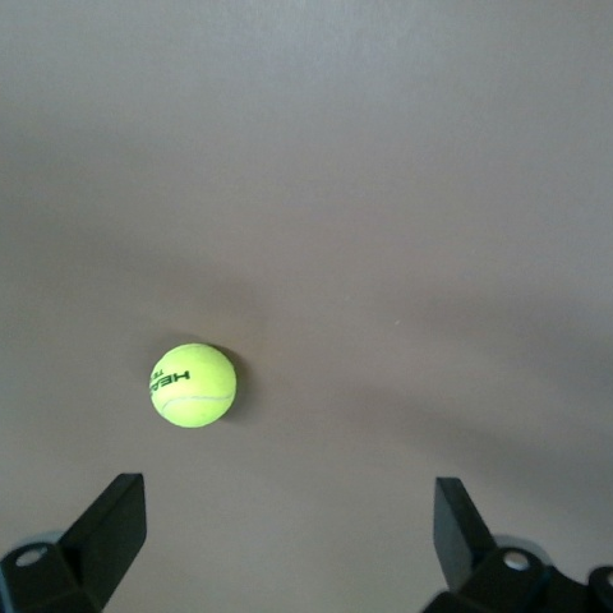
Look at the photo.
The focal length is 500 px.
from the fingertips, is the tennis ball under 29 cm away
Yes or no? -> Yes.
